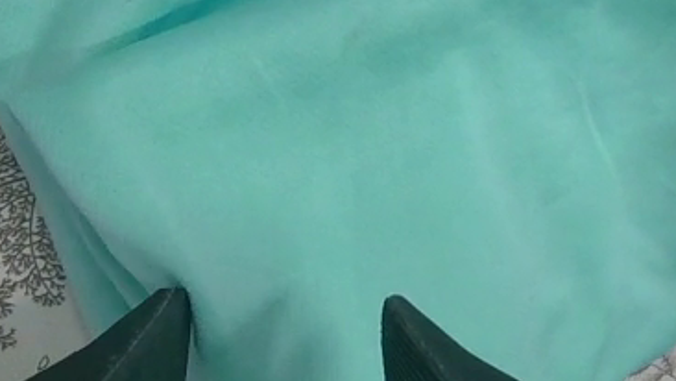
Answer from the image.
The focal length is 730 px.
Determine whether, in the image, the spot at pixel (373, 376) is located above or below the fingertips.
Below.

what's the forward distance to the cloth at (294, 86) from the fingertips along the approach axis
5cm.

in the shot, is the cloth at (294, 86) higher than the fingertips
Yes.

